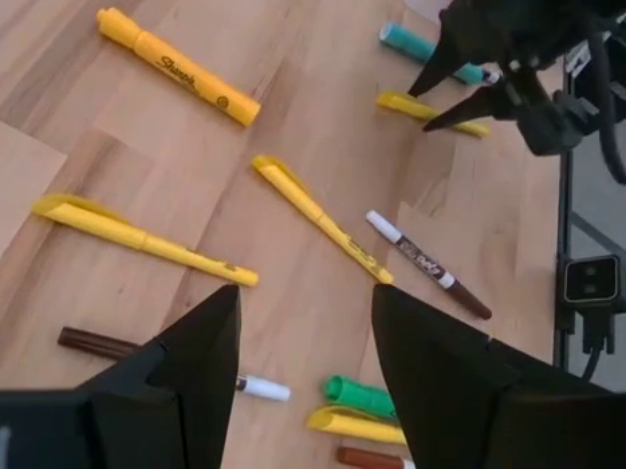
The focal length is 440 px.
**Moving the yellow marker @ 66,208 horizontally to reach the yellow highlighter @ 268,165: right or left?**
right

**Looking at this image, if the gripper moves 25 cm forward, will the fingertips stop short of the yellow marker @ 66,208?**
No

